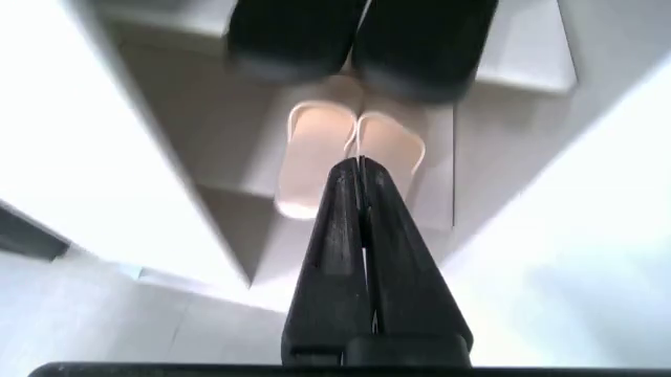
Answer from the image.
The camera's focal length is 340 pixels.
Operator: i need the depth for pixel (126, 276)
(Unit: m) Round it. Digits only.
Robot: 0.76
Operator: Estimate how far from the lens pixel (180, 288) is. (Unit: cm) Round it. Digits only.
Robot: 77
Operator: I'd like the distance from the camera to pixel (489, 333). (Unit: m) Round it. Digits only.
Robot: 0.71
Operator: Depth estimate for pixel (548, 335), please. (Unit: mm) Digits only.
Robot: 712
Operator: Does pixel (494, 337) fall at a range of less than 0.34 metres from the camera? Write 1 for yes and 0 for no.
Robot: 0
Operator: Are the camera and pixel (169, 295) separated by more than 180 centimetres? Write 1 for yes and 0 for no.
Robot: 0
